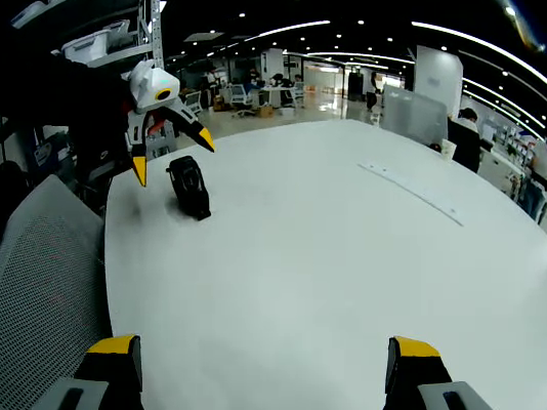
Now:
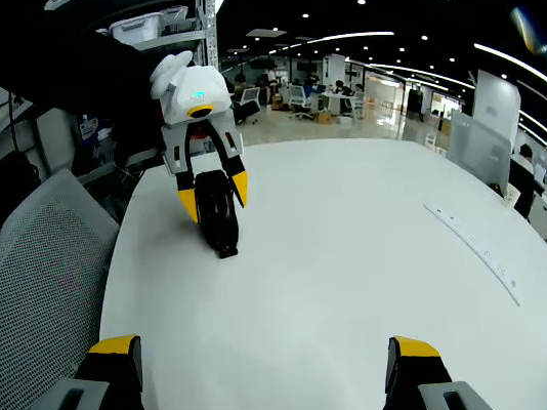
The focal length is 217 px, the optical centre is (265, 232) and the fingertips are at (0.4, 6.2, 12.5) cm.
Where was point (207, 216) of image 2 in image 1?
[184, 189]
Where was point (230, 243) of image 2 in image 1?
[205, 210]
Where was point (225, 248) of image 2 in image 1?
[201, 212]
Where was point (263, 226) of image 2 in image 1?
[228, 211]
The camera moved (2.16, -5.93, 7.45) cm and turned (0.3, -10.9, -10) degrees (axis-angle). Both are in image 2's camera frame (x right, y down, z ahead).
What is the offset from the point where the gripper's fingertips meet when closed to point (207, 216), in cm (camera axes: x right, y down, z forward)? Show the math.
Same point in image 1: (184, 189)
Lens distortion: too large to triangulate
Depth by eye ~ 26.3 cm
Right of the camera ~ -7.2 cm
Down from the camera ~ -2.0 cm
From the fingertips = (right, down, depth) - fingertips = (-7.2, -2.0, 26.3) - (0.4, 6.2, 12.5) = (-7.6, -8.2, 13.8) cm
Between the fingers? no
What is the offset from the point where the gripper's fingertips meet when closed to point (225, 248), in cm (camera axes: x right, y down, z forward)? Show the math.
Same point in image 1: (201, 212)
Lens distortion: small
Corrected for the turn = (201, 212) rotated by (-0.3, 10.9, 10) degrees = (248, 207)
Disparity in y = 207 - 248 = -41 px
Pixels from centre = 207 - 232 = -25 px
Depth = (focal length * move down - pixels from centre * move ahead) / disparity = (217 * (-5.93) - (-25) * 7.45) / (-41) = (-1286.81 - (-186.25)) / (-41) = -1100.56 / (-41) = 26.8 cm
Right of the camera = (x - centre x) * depth / focal length = (225 - 265) * 26.8 / 217 = -4.9 cm
Down from the camera = (y - centre y) * depth / focal length = (248 - 232) * 26.8 / 217 = 2.0 cm
From the fingertips = (right, down, depth) - fingertips = (-4.9, 2.0, 26.8) - (0.4, 6.2, 12.5) = (-5.3, -4.2, 14.3) cm
Between the fingers? no
